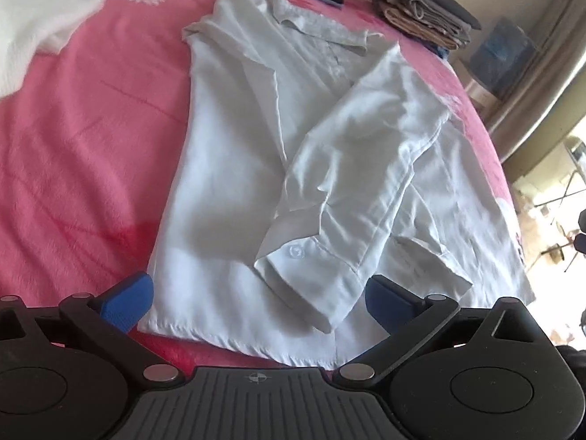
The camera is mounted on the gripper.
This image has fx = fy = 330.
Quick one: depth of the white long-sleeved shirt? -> 26.0 centimetres.
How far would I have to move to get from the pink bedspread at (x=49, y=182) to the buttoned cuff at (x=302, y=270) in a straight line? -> 19.2 centimetres.
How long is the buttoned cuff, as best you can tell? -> 9.0 centimetres.
